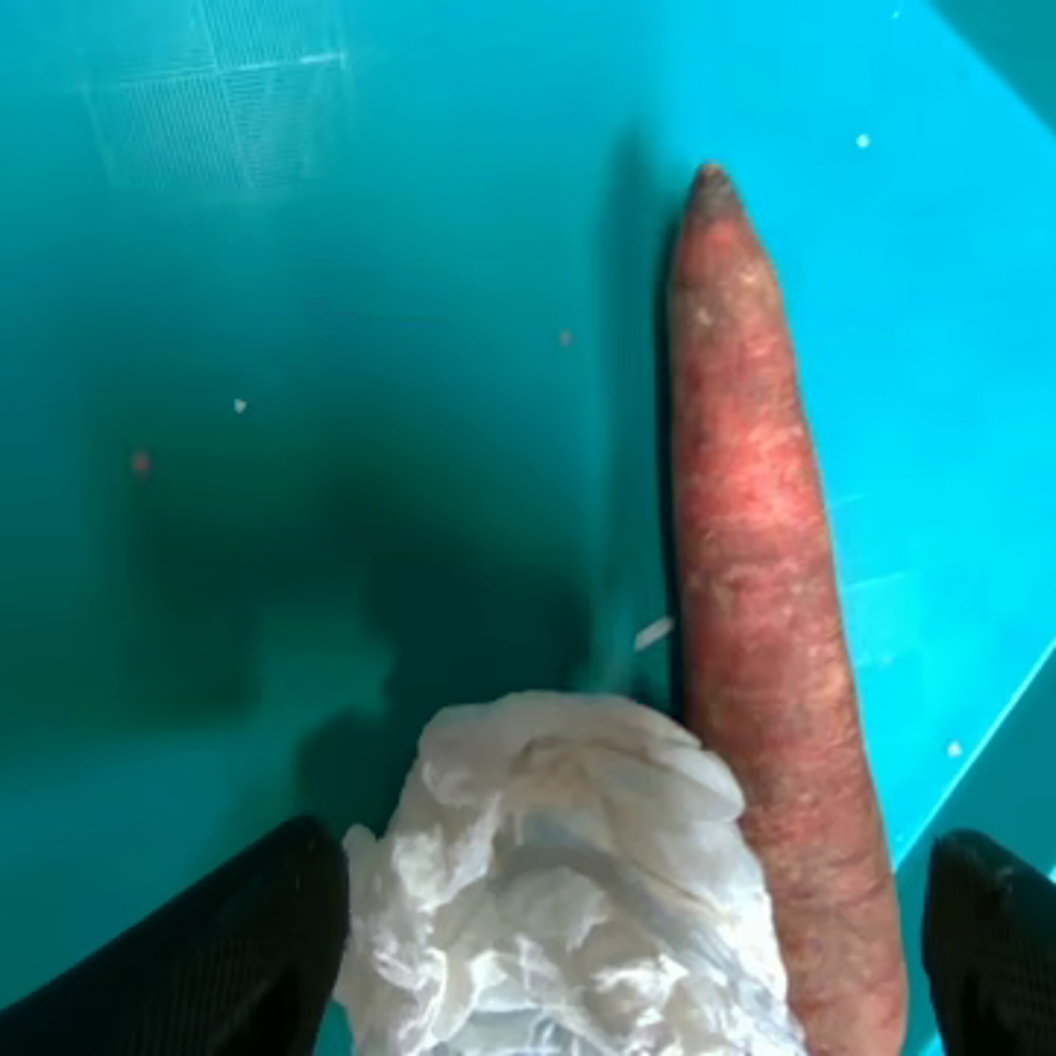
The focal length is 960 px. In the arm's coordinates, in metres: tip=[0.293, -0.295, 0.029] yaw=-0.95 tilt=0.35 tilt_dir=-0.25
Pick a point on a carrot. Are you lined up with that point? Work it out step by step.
Carrot: at (758, 588)
Going straight down, the gripper lands at: (629, 868)
Offset right in the picture: about 0.020 m
Offset up in the picture: about 0.023 m
Picture right, in the arm's axes = (cos(yaw), sin(yaw)) = (cos(-0.95), sin(-0.95)) = (0.582, -0.813)
Picture up, in the arm's axes = (-sin(yaw), cos(yaw)) = (0.813, 0.582)
Move = offset right * picture right + offset up * picture up = 0.020 * (0.582, -0.813) + 0.023 * (0.813, 0.582) = (0.030, -0.003) m
Target = tip + move = (0.293, -0.295) + (0.030, -0.003) = (0.323, -0.298) m
Distance to move = sqrt(0.030^2 + (-0.003)^2) = 0.030 m
Lined up (within 0.02 m)? 0.030 >= 0.02, so no
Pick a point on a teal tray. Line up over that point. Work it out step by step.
Teal tray: at (198, 262)
Going straight down, the gripper lands at: (629, 868)
Offset right in the picture: about -0.040 m
Offset up in the picture: about 0.058 m
Picture right, in the arm's axes = (cos(yaw), sin(yaw)) = (cos(-0.95), sin(-0.95)) = (0.582, -0.813)
Picture up, in the arm's axes = (-sin(yaw), cos(yaw)) = (0.813, 0.582)
Move = offset right * picture right + offset up * picture up = -0.040 * (0.582, -0.813) + 0.058 * (0.813, 0.582) = (0.024, 0.066) m
Target = tip + move = (0.293, -0.295) + (0.024, 0.066) = (0.317, -0.229) m
Distance to move = sqrt(0.024^2 + 0.066^2) = 0.070 m
Lined up already (within 0.02 m)? 0.070 >= 0.02, so no
